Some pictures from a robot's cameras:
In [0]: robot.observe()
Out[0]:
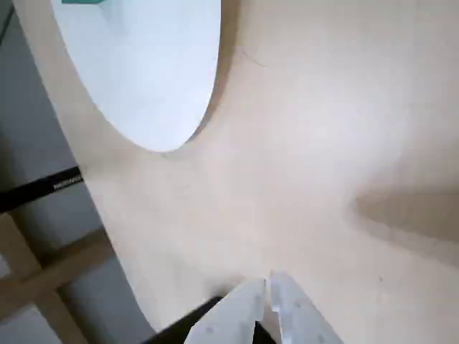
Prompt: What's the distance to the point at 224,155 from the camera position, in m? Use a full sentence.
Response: In this image, the depth of the point at 224,155 is roughly 0.098 m.

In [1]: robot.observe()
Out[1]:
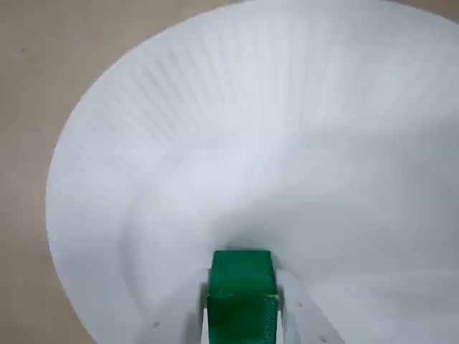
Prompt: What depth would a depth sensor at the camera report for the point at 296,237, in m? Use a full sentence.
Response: The camera is separated from the point at 296,237 by 0.069 m.

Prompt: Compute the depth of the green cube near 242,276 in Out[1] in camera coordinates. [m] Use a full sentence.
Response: The estimated depth of the green cube near 242,276 in Out[1] from the camera is 0.064 m.

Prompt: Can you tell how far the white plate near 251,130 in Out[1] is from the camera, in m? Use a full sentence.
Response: The white plate near 251,130 in Out[1] lies at roughly 0.059 m from the camera.

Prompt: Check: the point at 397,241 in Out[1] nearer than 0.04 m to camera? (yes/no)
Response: No.

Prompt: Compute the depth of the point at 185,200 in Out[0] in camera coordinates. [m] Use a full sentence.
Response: The camera is separated from the point at 185,200 in Out[0] by 0.132 m.

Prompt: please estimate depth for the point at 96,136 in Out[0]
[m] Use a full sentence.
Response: The point at 96,136 in Out[0] has a depth from the camera of 0.174 m.

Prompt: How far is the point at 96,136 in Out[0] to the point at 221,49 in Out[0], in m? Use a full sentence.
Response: The point at 221,49 in Out[0] lies at a distance from the point at 96,136 in Out[0] of about 0.125 m.

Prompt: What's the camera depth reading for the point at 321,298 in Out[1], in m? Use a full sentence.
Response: The point at 321,298 in Out[1] appears at a camera distance of 0.075 m.

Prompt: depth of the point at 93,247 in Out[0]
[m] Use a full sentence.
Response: The distance between the lens and the point at 93,247 in Out[0] is 0.510 m.

